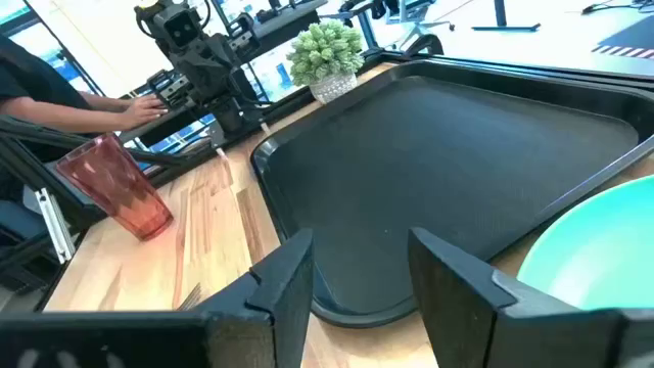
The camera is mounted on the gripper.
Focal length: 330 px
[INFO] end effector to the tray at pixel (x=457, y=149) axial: 275 mm
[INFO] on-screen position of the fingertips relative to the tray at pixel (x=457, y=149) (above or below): below
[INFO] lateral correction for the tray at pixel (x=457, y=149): right
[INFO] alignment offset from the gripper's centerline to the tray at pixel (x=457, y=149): 131 mm to the right, then 41 mm down
